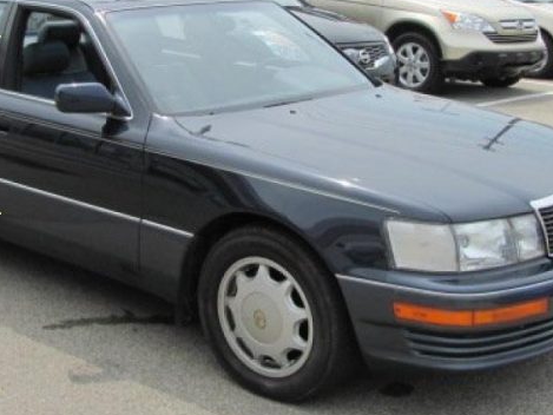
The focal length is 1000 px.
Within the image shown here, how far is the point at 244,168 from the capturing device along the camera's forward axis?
12.5 ft

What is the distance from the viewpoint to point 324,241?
3.55 meters

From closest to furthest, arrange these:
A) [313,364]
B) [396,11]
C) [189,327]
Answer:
[313,364]
[189,327]
[396,11]

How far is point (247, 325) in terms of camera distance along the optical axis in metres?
3.88

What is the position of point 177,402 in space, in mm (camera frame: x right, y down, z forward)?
(-377, 741, 3822)

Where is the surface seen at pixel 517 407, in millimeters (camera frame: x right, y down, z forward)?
(907, 753, 3873)

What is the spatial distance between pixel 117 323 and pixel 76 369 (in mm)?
519

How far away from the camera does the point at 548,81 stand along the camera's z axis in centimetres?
1360

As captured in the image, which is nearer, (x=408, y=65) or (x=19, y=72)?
(x=19, y=72)

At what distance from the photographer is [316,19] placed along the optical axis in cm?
995

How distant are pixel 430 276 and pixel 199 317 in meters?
1.10

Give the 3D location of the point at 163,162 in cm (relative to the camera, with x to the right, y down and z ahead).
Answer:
(-46, -18, 404)

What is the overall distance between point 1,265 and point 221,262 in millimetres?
1886

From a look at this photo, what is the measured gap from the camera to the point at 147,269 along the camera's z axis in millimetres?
4166

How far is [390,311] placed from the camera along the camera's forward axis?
3.47m

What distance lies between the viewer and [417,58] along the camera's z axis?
11.6 meters

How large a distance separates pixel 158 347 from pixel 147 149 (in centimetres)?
87

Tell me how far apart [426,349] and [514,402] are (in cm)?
63

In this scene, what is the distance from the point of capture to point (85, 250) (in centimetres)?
441

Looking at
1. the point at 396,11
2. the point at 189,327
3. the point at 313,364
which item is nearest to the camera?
the point at 313,364

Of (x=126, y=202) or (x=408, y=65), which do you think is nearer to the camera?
(x=126, y=202)

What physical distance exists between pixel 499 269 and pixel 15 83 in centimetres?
253

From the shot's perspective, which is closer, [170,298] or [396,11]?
[170,298]
